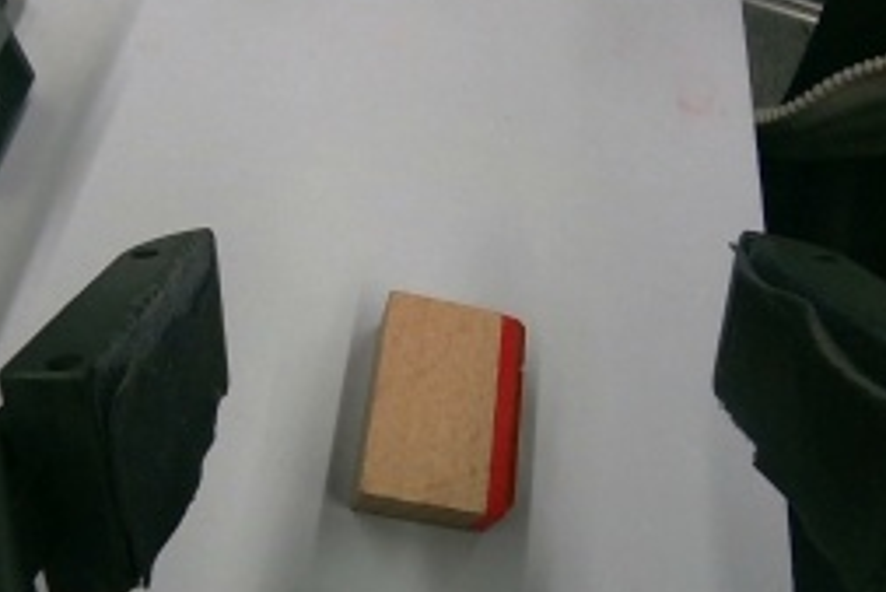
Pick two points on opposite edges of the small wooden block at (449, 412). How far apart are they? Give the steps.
Actual size ≈ 2.5 cm
Endpoints: (369, 399), (521, 425)
Size in pixels = sqrt((521 - 369)^2 + (425 - 399)^2) = 154 px
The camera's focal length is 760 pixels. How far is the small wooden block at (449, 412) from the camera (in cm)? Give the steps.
Depth = focal length * actual size / size in pixels = 760 * 2.5 / 154 = 12.3 cm
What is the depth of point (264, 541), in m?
0.126
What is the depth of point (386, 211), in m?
0.158
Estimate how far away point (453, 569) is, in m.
0.130
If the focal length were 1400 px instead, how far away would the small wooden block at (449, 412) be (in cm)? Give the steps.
Depth = focal length * actual size / size in pixels = 1400 * 2.5 / 154 = 22.7 cm
